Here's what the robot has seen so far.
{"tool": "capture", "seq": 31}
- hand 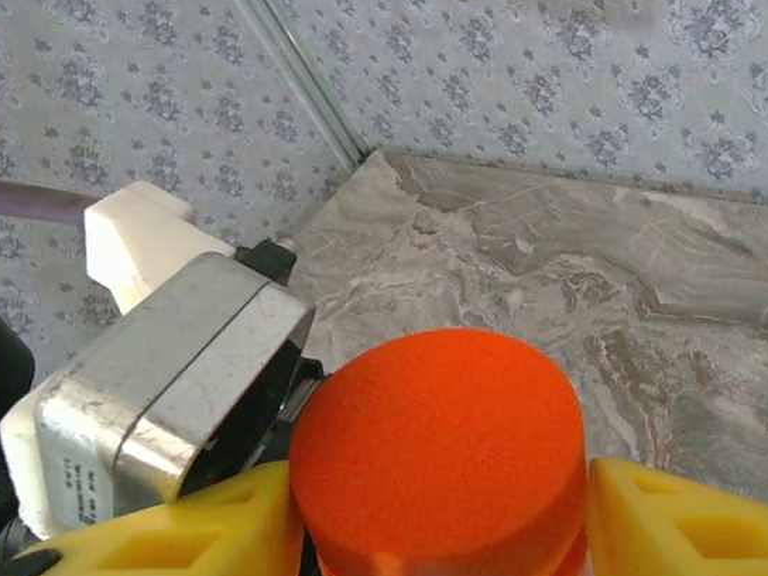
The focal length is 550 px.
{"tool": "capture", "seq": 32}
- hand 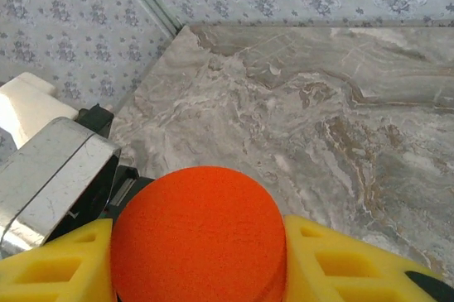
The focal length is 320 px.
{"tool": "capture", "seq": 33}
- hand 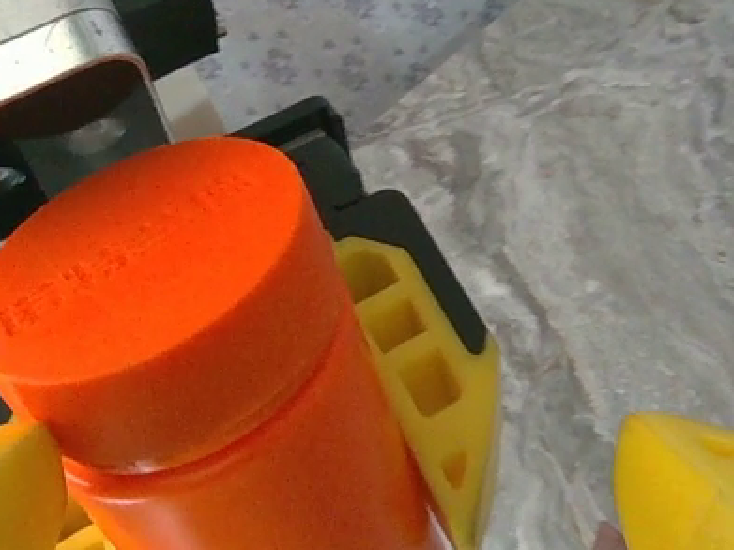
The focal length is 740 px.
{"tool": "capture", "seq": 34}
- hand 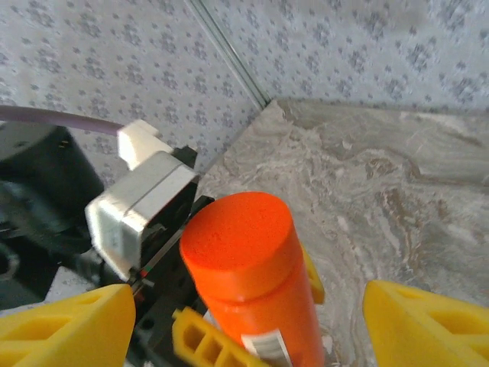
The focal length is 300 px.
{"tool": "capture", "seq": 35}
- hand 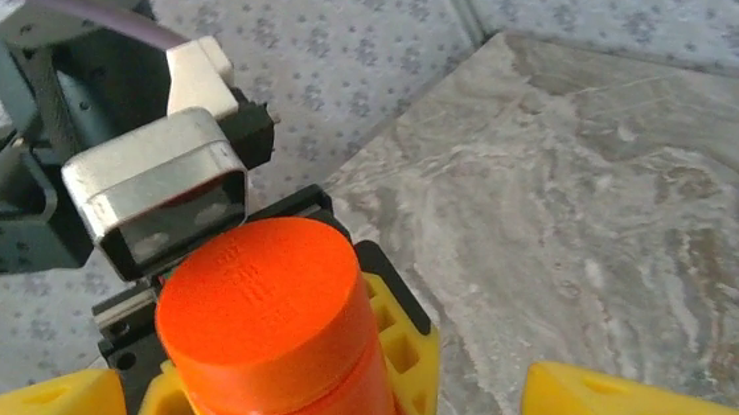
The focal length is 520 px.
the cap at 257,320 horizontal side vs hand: Left.
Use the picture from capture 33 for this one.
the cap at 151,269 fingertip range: 33 millimetres.
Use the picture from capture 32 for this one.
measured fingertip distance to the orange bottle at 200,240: 17 millimetres.
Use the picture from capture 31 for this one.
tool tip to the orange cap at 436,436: 15 millimetres.
